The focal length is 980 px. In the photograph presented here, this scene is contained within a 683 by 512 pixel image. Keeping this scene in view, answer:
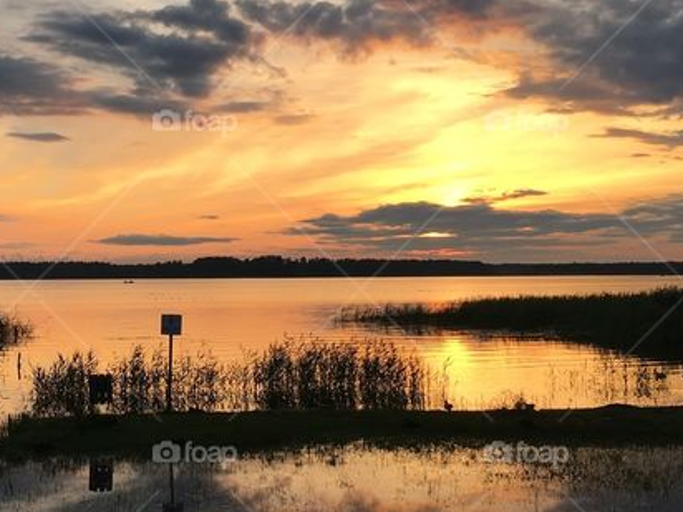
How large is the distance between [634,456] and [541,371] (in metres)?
21.9

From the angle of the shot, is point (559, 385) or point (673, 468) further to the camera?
point (559, 385)

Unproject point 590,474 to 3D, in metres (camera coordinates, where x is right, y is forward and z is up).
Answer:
(4.93, 21.43, -4.44)

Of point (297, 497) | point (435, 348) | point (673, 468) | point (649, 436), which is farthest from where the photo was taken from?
point (435, 348)

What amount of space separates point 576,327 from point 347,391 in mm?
42329

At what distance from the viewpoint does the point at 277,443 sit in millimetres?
24554

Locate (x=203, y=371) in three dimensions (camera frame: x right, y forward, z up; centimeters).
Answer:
(-505, 3561, -424)

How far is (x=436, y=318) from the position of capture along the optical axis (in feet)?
270

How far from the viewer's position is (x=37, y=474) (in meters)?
20.8

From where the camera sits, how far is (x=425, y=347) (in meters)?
58.2

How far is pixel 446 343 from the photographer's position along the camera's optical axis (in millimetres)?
61277

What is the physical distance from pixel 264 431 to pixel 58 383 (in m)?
10.4

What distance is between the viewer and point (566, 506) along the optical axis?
1839cm

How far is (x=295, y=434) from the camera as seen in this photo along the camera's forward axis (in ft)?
83.3

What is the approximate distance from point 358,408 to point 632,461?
1022 cm

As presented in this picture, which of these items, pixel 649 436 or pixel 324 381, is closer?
pixel 649 436

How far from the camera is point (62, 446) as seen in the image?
2396 cm

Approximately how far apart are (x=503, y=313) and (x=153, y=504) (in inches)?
2514

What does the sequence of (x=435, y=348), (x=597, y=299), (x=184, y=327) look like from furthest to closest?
(x=597, y=299) > (x=184, y=327) > (x=435, y=348)

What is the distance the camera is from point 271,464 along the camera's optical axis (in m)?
21.9

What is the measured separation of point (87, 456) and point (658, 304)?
5323 centimetres

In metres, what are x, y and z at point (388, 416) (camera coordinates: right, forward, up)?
(1.20, 27.96, -4.43)

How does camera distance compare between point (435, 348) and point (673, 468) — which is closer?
point (673, 468)
